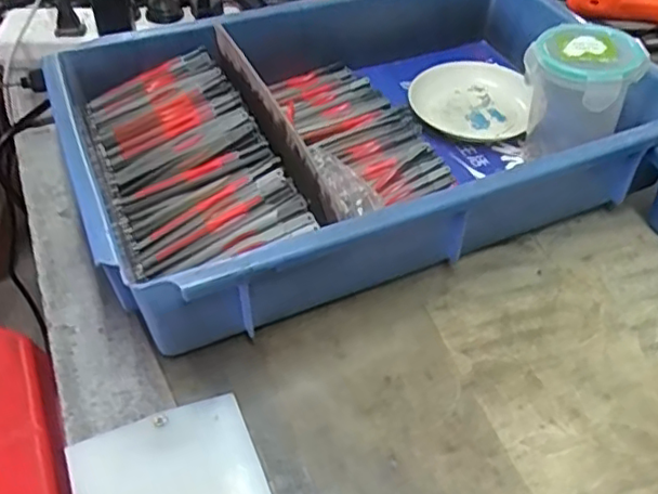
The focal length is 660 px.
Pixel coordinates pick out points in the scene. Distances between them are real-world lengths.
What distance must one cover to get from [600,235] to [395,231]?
19.3 cm

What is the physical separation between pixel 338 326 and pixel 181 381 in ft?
0.340

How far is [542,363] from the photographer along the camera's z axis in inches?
16.41

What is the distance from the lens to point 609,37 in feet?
1.562

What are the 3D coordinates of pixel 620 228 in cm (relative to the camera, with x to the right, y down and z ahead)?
(22.9, -1.5, 50.5)

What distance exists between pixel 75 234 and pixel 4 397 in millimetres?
193

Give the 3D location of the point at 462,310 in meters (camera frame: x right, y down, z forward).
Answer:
(0.091, 0.043, 0.444)

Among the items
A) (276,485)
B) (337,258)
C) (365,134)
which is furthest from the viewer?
(365,134)

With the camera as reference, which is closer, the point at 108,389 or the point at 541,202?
the point at 108,389

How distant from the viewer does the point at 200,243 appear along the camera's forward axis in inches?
16.23

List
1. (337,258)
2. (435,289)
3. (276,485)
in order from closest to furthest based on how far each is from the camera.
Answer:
(276,485)
(337,258)
(435,289)

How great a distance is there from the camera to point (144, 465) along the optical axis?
1.194 feet

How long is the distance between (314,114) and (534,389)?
29.2 centimetres

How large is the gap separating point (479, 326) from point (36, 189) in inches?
14.03

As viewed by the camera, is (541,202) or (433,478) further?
(541,202)

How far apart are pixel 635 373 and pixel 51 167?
1.520 ft

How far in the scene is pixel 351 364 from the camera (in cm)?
41.4

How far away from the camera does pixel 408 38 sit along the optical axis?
652mm

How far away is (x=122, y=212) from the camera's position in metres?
0.453

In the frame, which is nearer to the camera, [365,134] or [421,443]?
[421,443]

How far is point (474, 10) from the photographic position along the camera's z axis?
650 millimetres

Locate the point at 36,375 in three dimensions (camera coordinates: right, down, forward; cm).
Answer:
(-26.7, 11.7, 62.2)

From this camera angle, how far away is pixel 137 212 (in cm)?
44.5
